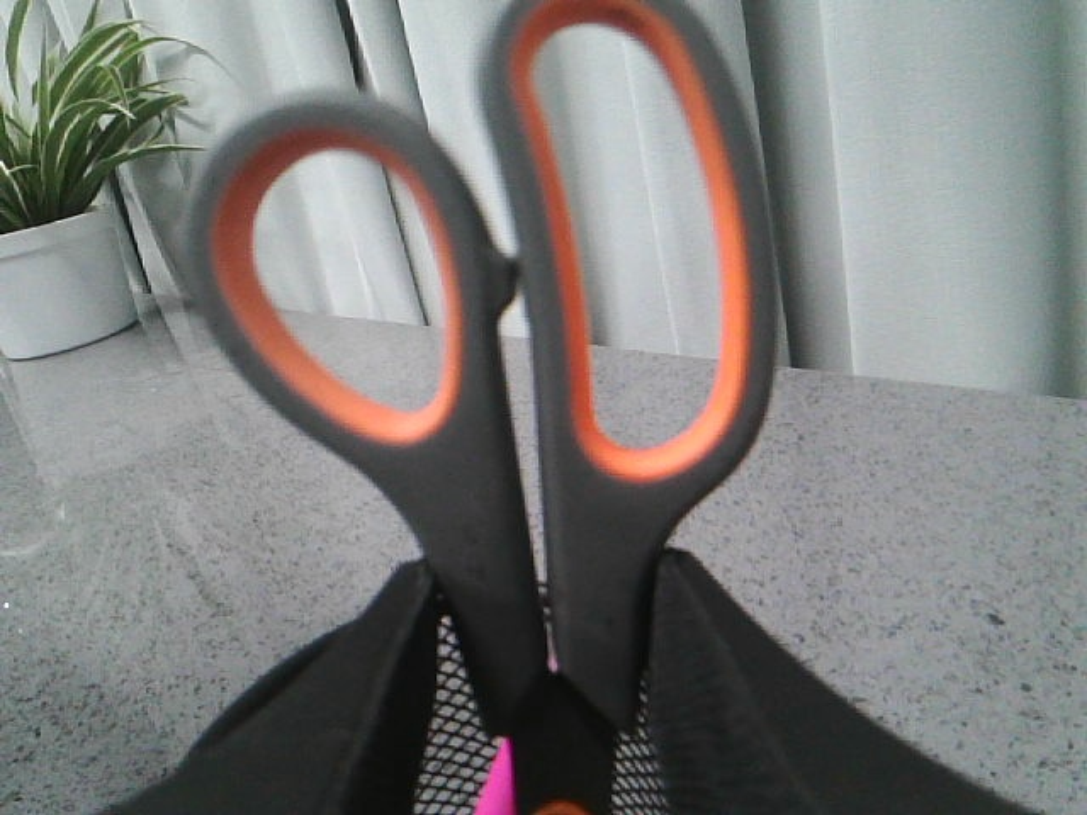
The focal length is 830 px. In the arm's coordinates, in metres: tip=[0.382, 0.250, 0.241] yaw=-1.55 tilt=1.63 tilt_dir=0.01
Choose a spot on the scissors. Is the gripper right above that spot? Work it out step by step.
Scissors: at (561, 700)
Going straight down, the gripper lands at: (554, 615)
Error right in the picture ~ 0.000 m
Error up in the picture ~ -0.008 m
Picture right, in the arm's axes = (cos(yaw), sin(yaw)) = (cos(-1.55), sin(-1.55)) = (0.021, -1.000)
Picture up, in the arm's axes = (-sin(yaw), cos(yaw)) = (1.000, 0.021)
Move = error right * picture right + error up * picture up = 0.000 * (0.021, -1.000) + (-0.008) * (1.000, 0.021) = (-0.008, 0.000) m
Goal = tip + move = (0.382, 0.250) + (-0.008, 0.000) = (0.374, 0.250) m
Distance to move = sqrt((-0.008)**2 + 0.000**2) = 0.008 m
Lined up (within 0.02 m)? 0.008 < 0.02, so yes
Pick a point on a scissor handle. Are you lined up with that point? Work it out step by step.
Scissor handle: at (617, 500)
Going straight down, the gripper lands at: (554, 615)
Error right in the picture ~ 0.013 m
Error up in the picture ~ -0.009 m, after correcting for the viewing angle (in raw pixels, the point is above the landing spot)
Picture right, in the arm's axes = (cos(yaw), sin(yaw)) = (cos(-1.55), sin(-1.55)) = (0.021, -1.000)
Picture up, in the arm's axes = (-sin(yaw), cos(yaw)) = (1.000, 0.021)
Move = error right * picture right + error up * picture up = 0.013 * (0.021, -1.000) + (-0.009) * (1.000, 0.021) = (-0.009, -0.013) m
Goal = tip + move = (0.382, 0.250) + (-0.009, -0.013) = (0.373, 0.237) m
Distance to move = sqrt((-0.009)**2 + (-0.013)**2) = 0.016 m
Lined up (within 0.02 m)? 0.016 < 0.02, so yes
